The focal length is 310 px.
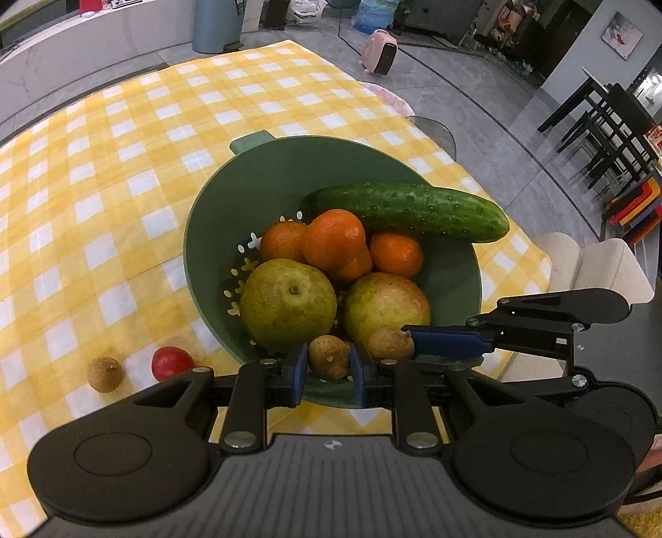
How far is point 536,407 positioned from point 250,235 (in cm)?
22.8

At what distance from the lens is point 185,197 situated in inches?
10.30

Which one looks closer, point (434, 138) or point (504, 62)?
point (434, 138)

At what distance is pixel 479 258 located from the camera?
0.33 meters

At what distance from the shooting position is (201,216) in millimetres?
175

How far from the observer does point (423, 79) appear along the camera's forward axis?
1547 millimetres

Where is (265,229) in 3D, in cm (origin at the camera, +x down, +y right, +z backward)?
(-3.9, -5.7, -25.7)

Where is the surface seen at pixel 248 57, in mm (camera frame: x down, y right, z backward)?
(-370, -142, -415)

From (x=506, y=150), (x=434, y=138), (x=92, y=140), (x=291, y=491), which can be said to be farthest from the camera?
(x=506, y=150)

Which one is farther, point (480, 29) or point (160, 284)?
point (480, 29)

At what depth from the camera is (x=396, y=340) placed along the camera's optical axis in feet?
0.54

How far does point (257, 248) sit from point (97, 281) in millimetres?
145

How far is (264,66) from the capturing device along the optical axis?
40.9 centimetres

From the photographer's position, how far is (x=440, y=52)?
2060mm

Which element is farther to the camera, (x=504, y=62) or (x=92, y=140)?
(x=504, y=62)

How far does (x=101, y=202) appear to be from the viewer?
9.16 inches

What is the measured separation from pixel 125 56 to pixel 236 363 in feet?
5.45

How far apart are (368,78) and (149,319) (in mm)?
1569

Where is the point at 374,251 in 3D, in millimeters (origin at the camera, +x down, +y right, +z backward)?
(-19, 33, -241)

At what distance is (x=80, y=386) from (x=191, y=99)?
356 mm

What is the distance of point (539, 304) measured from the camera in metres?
0.15

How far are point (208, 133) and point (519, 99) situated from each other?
10.107 feet

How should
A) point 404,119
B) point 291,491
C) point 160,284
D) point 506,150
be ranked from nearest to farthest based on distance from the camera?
point 291,491 < point 160,284 < point 404,119 < point 506,150
